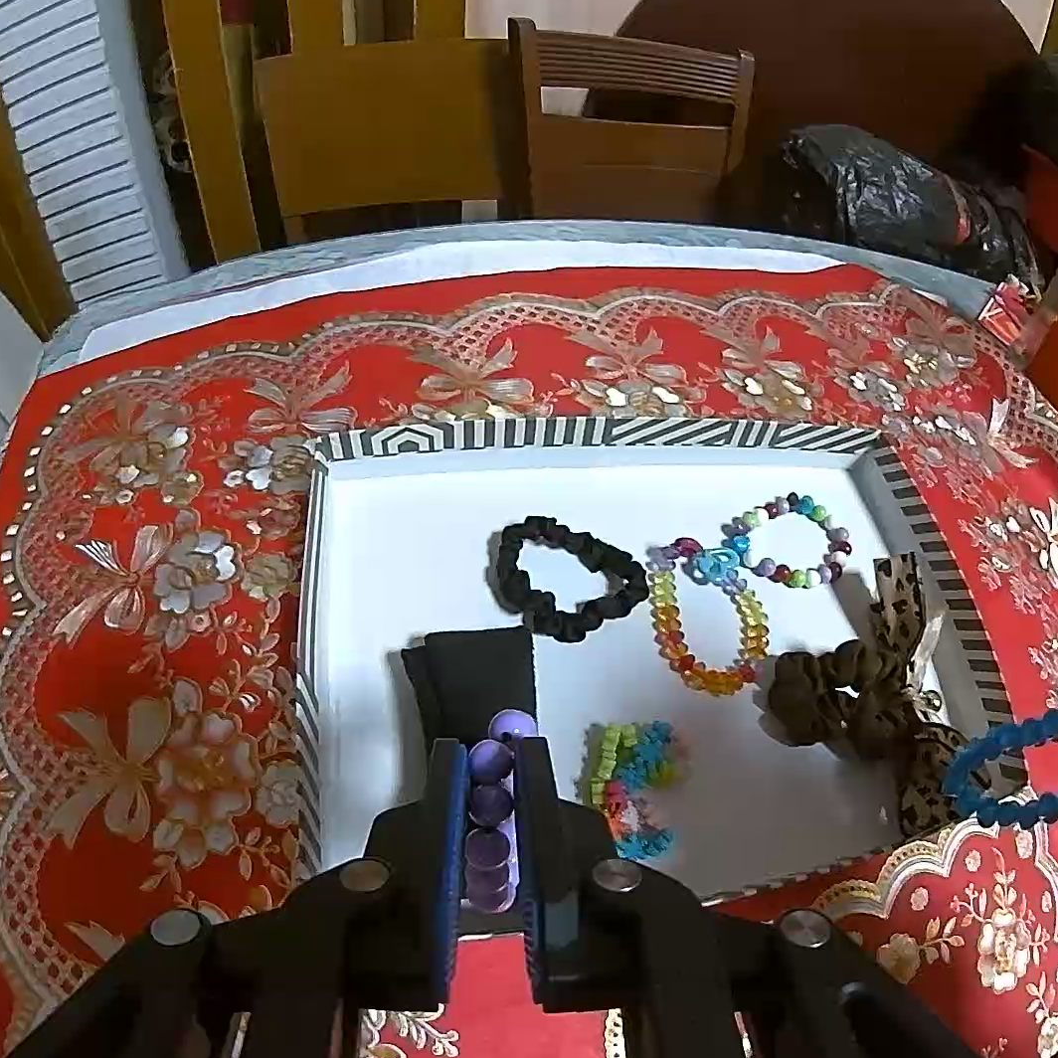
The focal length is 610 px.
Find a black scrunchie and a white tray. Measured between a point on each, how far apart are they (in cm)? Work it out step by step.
Black scrunchie: at (511, 585), depth ≈ 27.6 cm
White tray: at (401, 540), depth ≈ 29.9 cm
Difference in the image plane ≈ 5.8 cm
Depth difference = 29.9 - 27.6 = 2.3 cm
Straight-line distance = √(difference in the image plane² + depth difference²) = √(5.8² + 2.3²) = 6.2 cm
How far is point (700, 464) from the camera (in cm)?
33.1
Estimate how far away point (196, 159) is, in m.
0.675
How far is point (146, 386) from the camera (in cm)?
36.0
